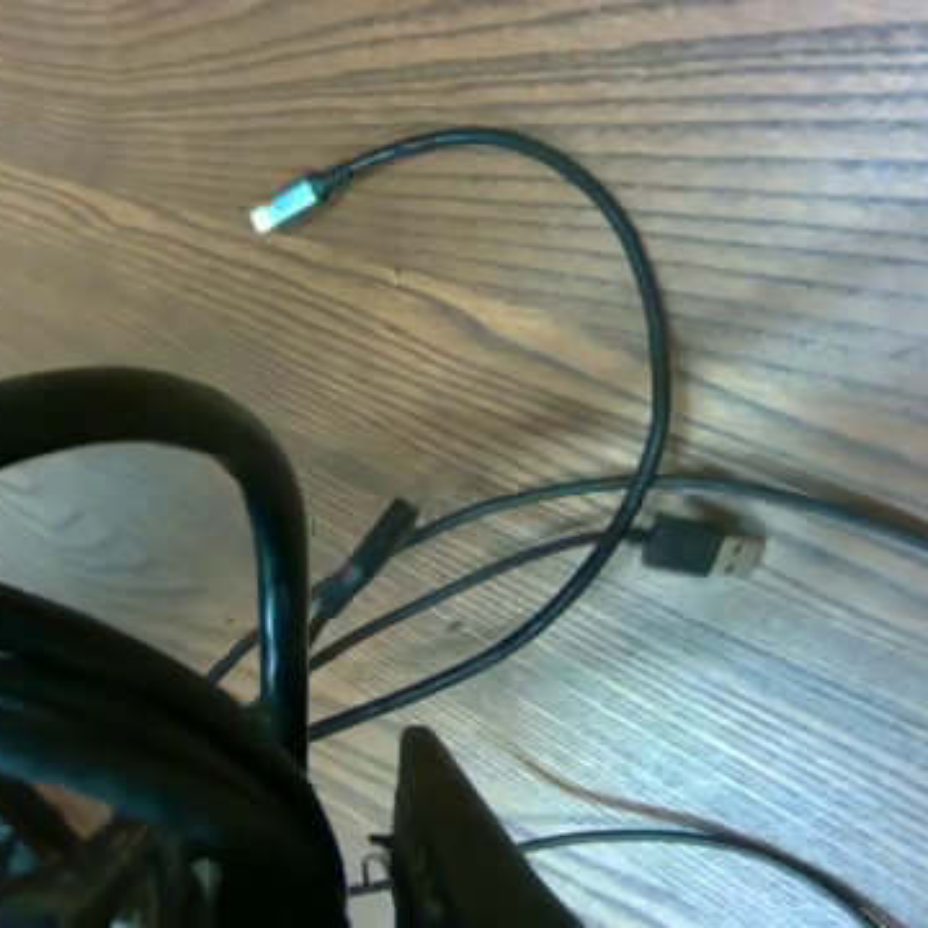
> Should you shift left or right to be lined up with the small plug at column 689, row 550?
Right
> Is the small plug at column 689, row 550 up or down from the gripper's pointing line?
Down
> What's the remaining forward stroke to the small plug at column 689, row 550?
13.6 centimetres
